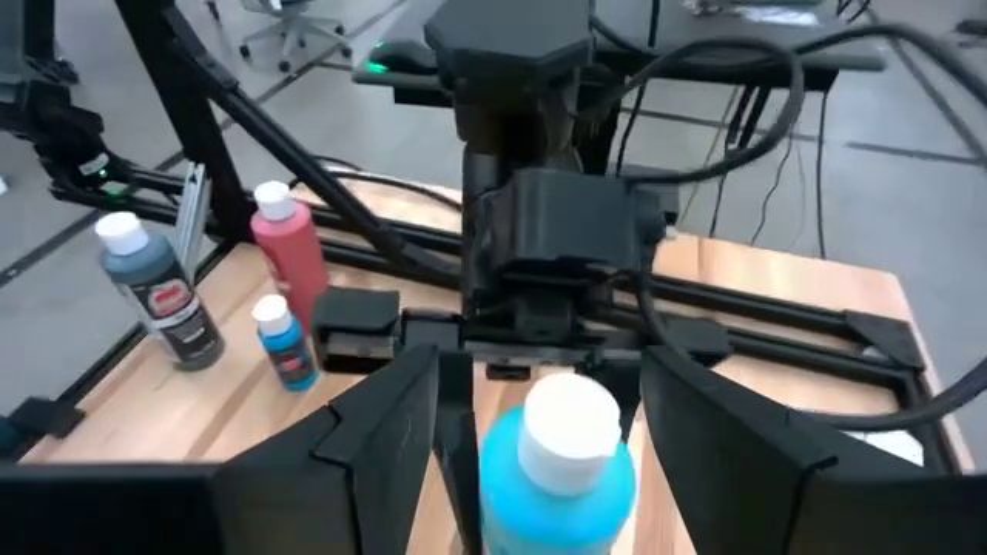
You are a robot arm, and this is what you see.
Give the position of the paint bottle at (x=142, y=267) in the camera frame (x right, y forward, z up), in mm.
(-276, 390, 10)
